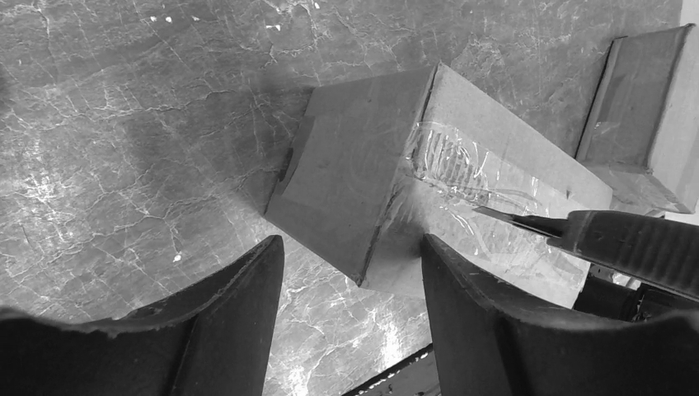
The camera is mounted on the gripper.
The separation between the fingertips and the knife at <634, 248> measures 9.4 cm.
